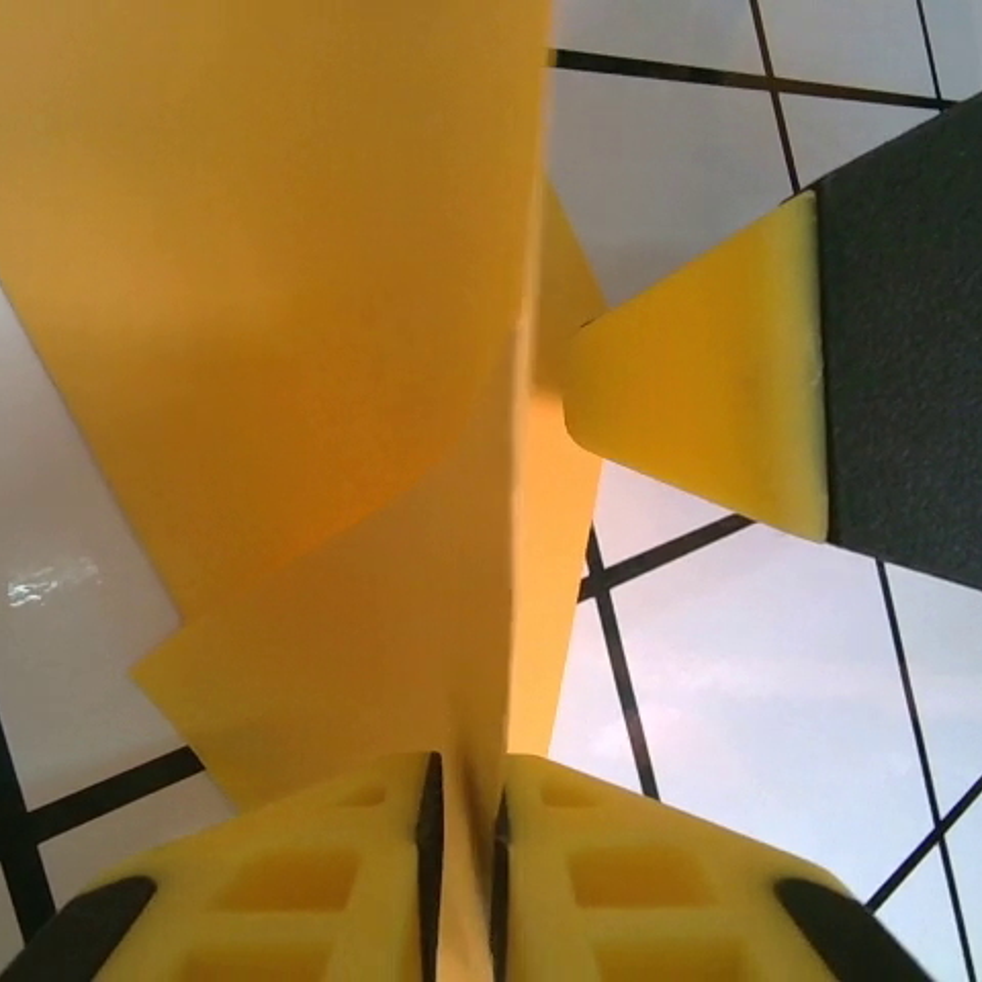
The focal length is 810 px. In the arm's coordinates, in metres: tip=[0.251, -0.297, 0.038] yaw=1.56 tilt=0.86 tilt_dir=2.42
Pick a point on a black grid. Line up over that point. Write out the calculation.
Black grid: pixel (11, 843)
Where the gripper would land: (360, 761)
Error right in the picture ≈ -0.042 m
Error up in the picture ≈ -0.006 m
Picture right, in the arm's axes = (cos(yaw), sin(yaw)) = (cos(1.56), sin(1.56)) = (0.011, 1.000)
Picture up, in the arm's axes = (-sin(yaw), cos(yaw)) = (-1.000, 0.011)
Move = error right · picture right + error up · picture up = -0.042 · (0.011, 1.000) + (-0.006) · (-1.000, 0.011) = (0.006, -0.042) m
Goal = tip + move = (0.251, -0.297) + (0.006, -0.042) = (0.257, -0.339) m
Distance to move = √(0.006² + (-0.042)²) = 0.042 m
Already lined up (within 0.02 m)? 0.042 ≥ 0.02, so no
